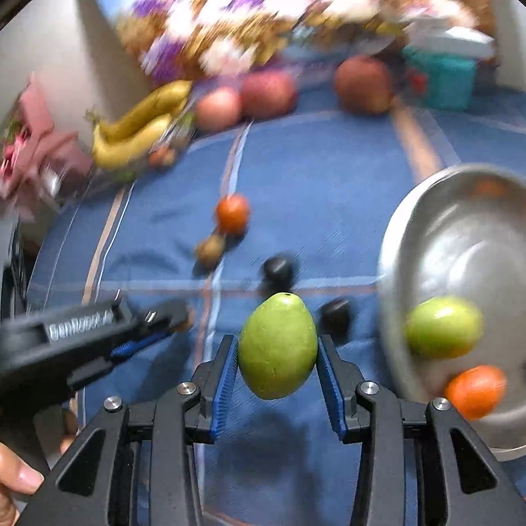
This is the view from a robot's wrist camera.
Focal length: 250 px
Query: What's the 3D distance the green mango located at (277, 344) to the steel bowl located at (454, 226)?
Result: Close to 183 mm.
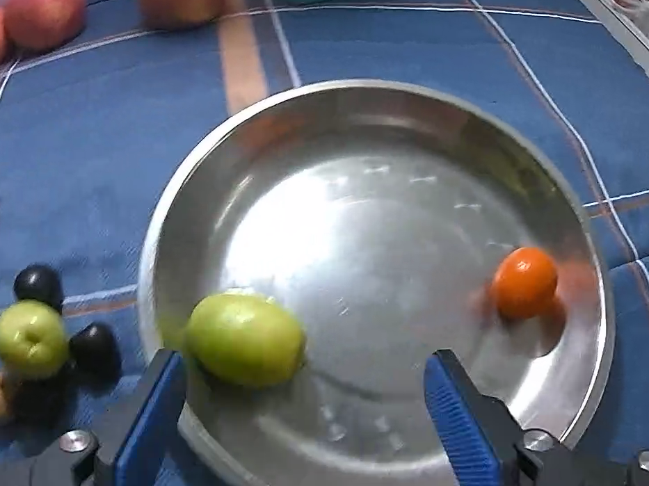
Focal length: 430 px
Query: What's the 3D distance the small orange located at (524, 284) to the green fruit located at (245, 339)?
Result: Close to 131 mm.
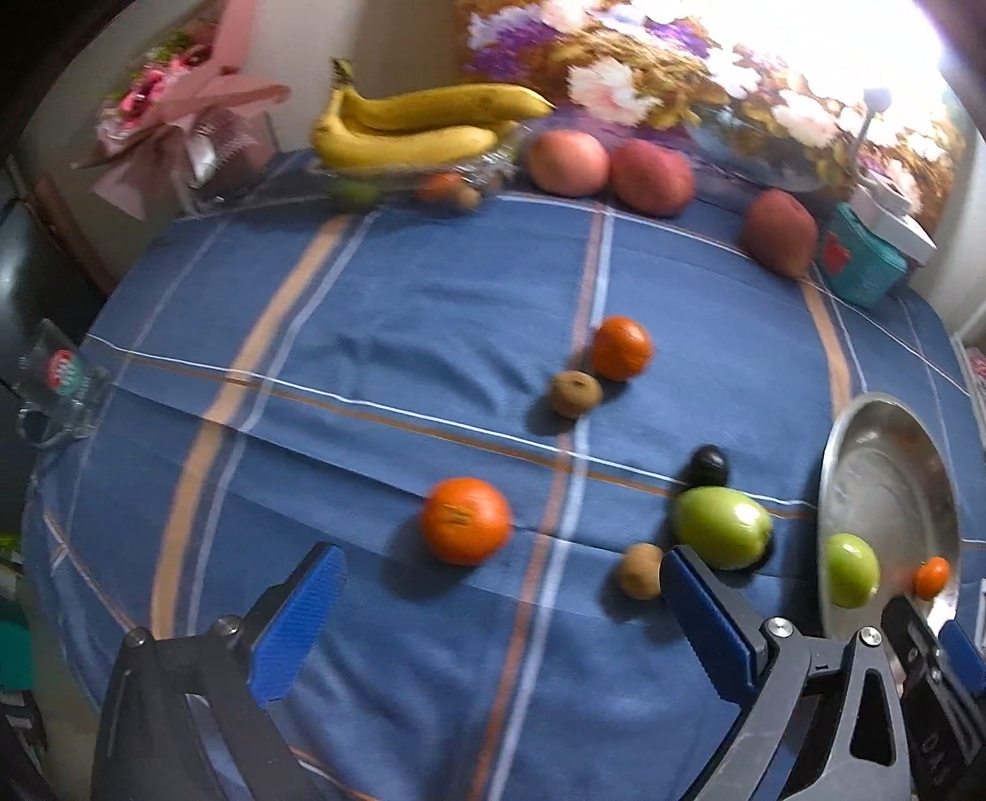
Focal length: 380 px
Query: What's the 3D distance the orange located at (466, 521) to the green apple located at (721, 527)?
Result: Close to 109 mm.
